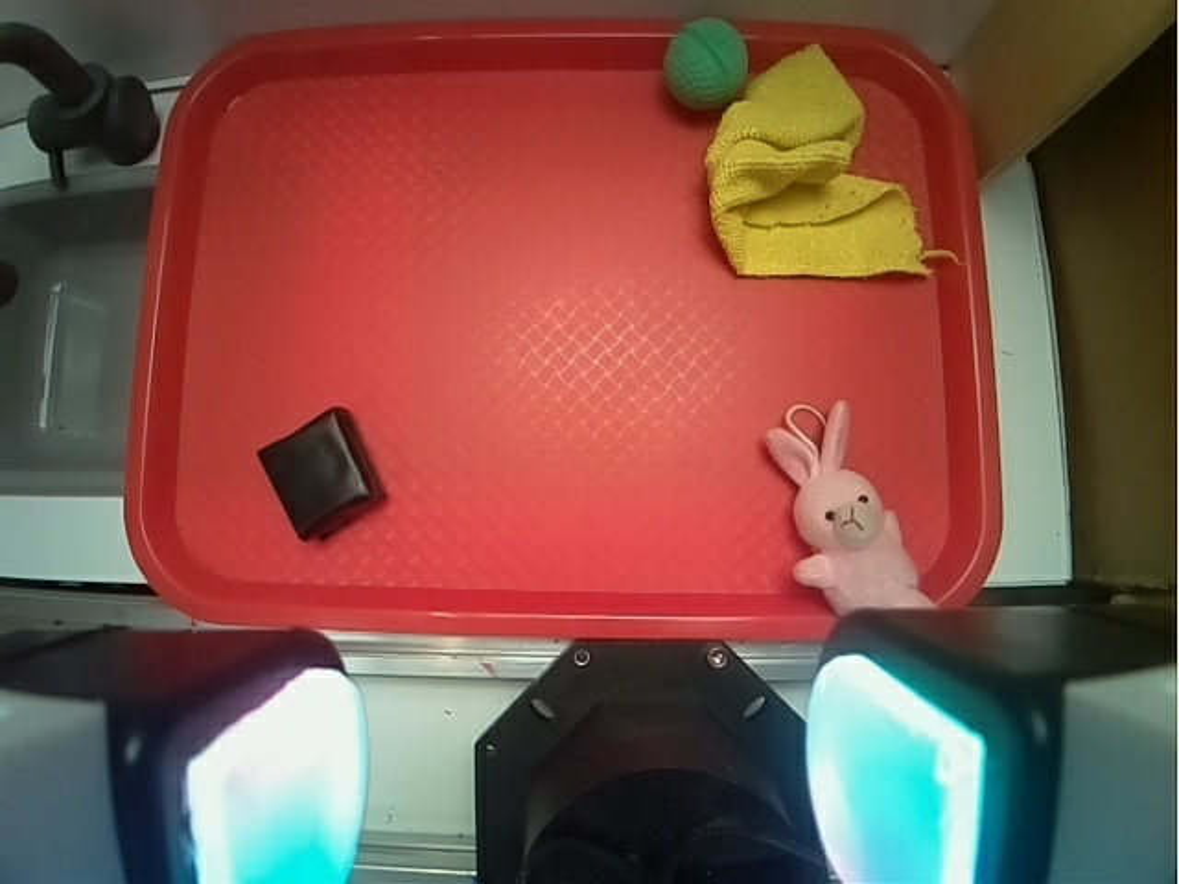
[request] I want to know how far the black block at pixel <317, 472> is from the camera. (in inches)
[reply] 11.0 in
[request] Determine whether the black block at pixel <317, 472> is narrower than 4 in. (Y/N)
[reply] Y
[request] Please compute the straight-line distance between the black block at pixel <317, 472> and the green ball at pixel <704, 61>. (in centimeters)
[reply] 26.3 cm
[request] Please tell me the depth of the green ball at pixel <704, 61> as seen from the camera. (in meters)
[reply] 0.274 m
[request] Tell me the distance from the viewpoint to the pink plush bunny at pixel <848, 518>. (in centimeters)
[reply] 26.7 cm
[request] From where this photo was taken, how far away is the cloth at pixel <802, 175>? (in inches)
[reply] 11.0 in
